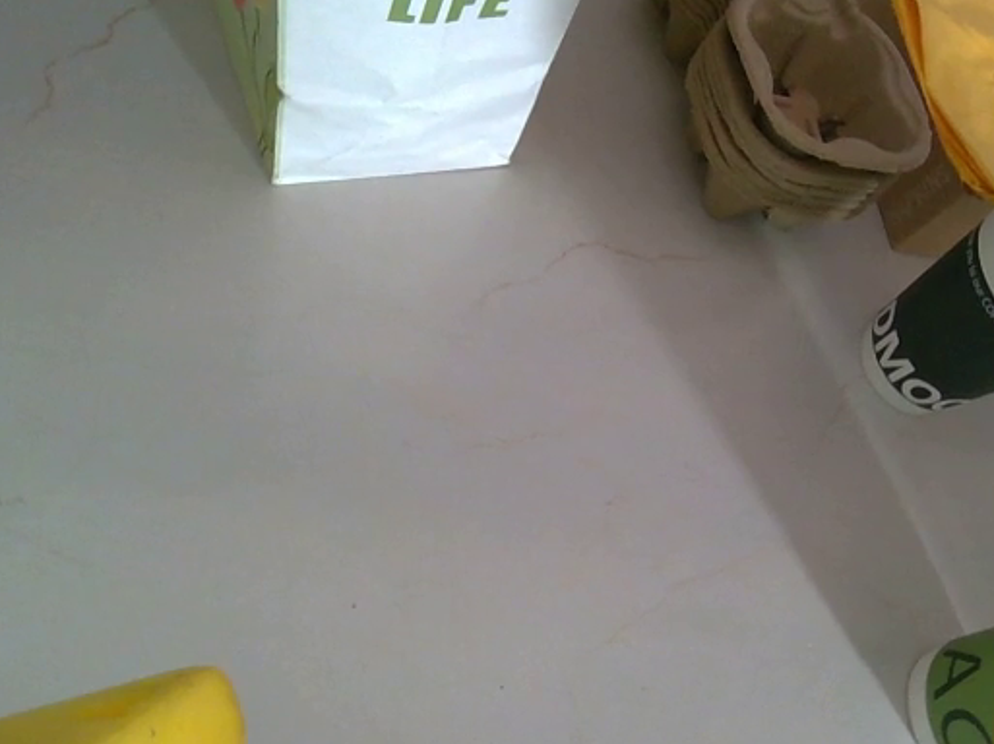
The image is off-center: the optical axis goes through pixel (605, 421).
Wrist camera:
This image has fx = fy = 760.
pos of the cup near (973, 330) relative to cam, x right, y down, z forward, in cm
(17.0, -4.2, 35.0)
